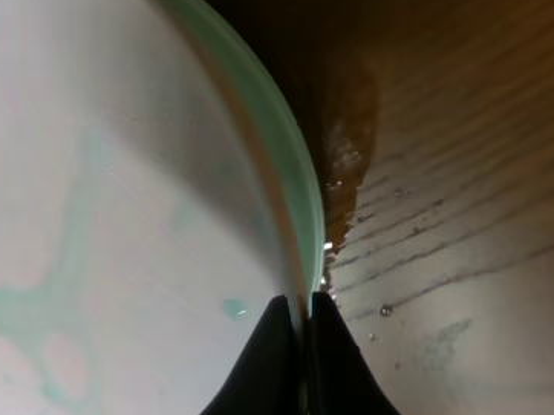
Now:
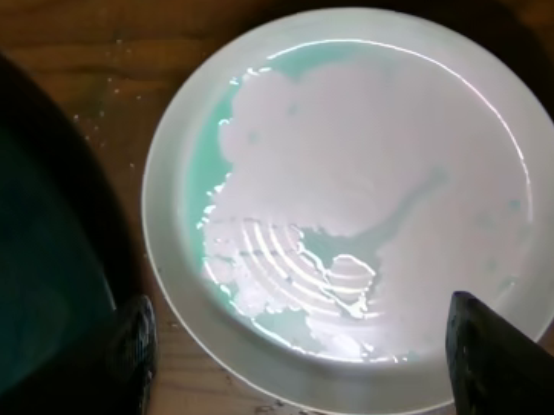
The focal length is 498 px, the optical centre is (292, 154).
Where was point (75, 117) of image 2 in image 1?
out of view
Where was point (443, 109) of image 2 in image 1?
[63, 27]
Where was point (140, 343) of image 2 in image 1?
on the gripper
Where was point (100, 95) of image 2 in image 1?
out of view
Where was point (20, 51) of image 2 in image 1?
out of view
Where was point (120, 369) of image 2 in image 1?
on the gripper
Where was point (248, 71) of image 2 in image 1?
out of view
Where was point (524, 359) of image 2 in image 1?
on the gripper
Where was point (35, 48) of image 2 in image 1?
out of view
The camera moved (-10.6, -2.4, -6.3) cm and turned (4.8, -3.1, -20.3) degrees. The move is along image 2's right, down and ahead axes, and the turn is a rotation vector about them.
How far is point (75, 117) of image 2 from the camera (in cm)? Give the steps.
Same point in image 1: out of view, so can't triangulate
Estimated depth ≈ 26.8 cm
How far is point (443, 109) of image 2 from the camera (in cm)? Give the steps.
Same point in image 1: (63, 27)
Lens distortion: small
With the camera's turn undone = (63, 27) rotated by (-4.8, 3.1, 20.3) degrees = (147, 9)
Parallax in x = 147 - 443 = -296 px
Pixels from centre = 147 - 292 = -145 px
Depth = (focal length · move right - pixels from centre · move ahead) / parallax = (498 · (-10.6) - (-145) · (-6.3)) / (-296) = (-5278.8 - 913.5) / (-296) = -6192.3 / (-296) = 20.9 cm
